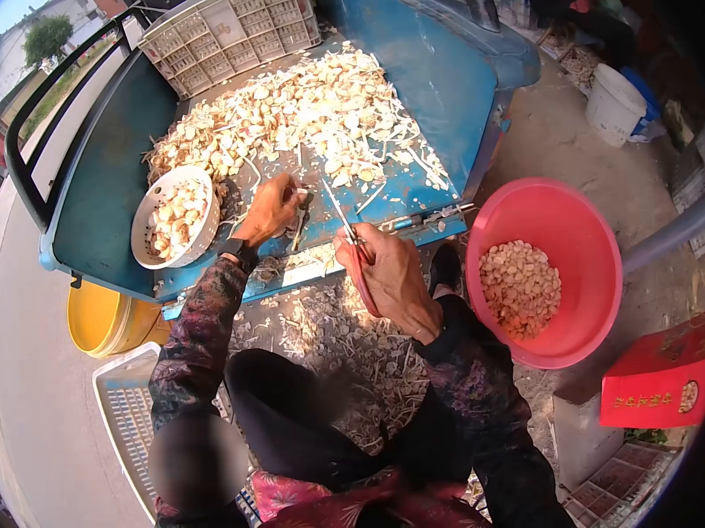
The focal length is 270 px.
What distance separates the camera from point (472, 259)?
440 millimetres

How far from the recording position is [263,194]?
0.37 metres

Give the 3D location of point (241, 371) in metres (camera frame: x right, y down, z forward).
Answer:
(-0.149, 0.150, 0.329)

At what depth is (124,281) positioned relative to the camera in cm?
36.1

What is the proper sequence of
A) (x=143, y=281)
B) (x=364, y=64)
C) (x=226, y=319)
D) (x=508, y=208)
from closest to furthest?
(x=226, y=319) < (x=143, y=281) < (x=364, y=64) < (x=508, y=208)

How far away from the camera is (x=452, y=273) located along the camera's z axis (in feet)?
2.43

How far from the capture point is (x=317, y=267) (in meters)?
0.43

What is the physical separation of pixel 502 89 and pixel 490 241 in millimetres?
546

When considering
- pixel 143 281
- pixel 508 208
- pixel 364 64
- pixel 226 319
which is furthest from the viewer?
pixel 508 208

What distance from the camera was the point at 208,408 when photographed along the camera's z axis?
0.23 metres

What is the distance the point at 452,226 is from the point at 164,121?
811 millimetres

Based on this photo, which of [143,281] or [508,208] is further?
[508,208]

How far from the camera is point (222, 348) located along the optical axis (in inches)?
11.49

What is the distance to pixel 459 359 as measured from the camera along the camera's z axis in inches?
10.07

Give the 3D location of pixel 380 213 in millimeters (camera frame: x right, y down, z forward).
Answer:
(45, -80, 427)

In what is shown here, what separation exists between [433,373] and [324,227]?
27.5 centimetres

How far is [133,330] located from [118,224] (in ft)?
0.96

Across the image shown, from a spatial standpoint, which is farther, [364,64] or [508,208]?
[508,208]

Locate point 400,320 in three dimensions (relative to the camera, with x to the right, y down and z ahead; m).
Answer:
(0.049, 0.057, 0.268)

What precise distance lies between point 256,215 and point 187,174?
0.26 meters

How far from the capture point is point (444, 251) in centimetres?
77.1

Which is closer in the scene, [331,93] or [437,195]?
[437,195]

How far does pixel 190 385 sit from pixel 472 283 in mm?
433
